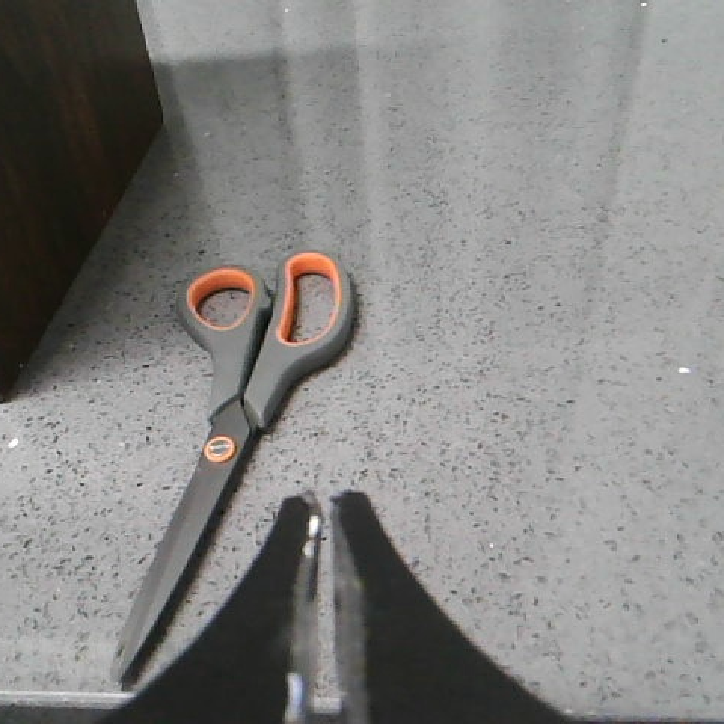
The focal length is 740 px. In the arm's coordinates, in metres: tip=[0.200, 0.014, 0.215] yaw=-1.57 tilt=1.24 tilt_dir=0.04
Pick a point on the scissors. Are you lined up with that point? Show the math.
Scissors: pixel (255, 355)
Going straight down, the gripper lands: below the image
Error right in the image ≈ -0.036 m
Error up in the image ≈ 0.158 m
Image right, in the arm's axes = (cos(yaw), sin(yaw)) = (cos(-1.57), sin(-1.57)) = (0.001, -1.000)
Image up, in the arm's axes = (-sin(yaw), cos(yaw)) = (1.000, 0.001)
Move = error right × image right + error up × image up = -0.036 × (0.001, -1.000) + 0.158 × (1.000, 0.001) = (0.158, 0.036) m
Target = tip + move = (0.200, 0.014) + (0.158, 0.036) = (0.358, 0.050) m
Length of the move = √(0.158² + 0.036²) = 0.162 m
Lined up (within 0.02 m)? 0.162 ≥ 0.02, so no
